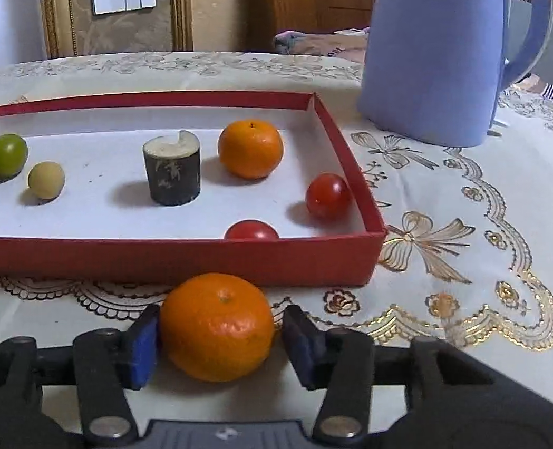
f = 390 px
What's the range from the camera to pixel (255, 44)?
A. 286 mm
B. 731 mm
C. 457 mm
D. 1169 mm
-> D
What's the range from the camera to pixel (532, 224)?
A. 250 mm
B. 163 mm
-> A
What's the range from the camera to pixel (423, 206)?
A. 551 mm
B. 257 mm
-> B
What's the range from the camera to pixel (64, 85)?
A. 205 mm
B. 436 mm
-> B
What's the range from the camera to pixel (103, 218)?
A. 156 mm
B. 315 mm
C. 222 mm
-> C
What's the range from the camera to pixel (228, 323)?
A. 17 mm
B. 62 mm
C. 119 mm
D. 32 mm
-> C
